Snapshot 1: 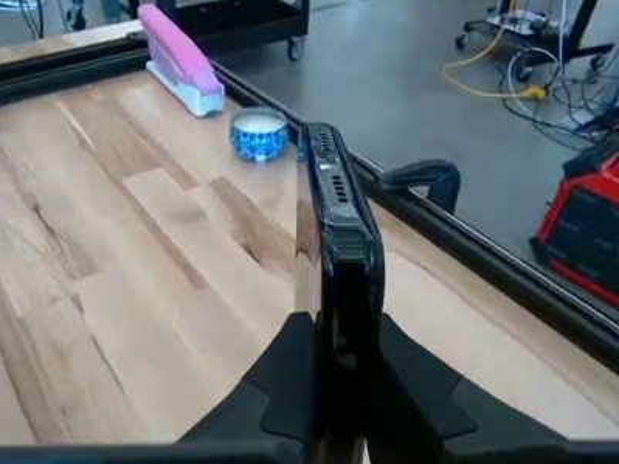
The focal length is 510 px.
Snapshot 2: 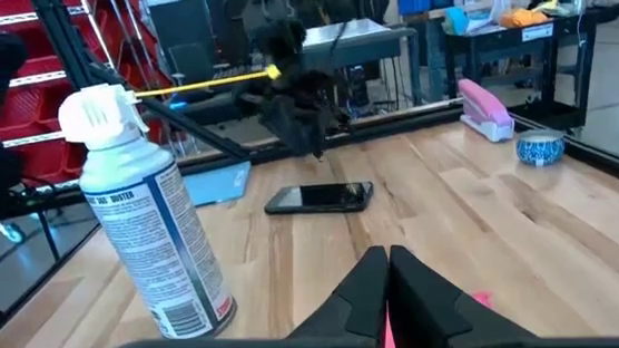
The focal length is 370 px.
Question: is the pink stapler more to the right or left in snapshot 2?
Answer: Right

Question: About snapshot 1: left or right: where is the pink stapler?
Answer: Left

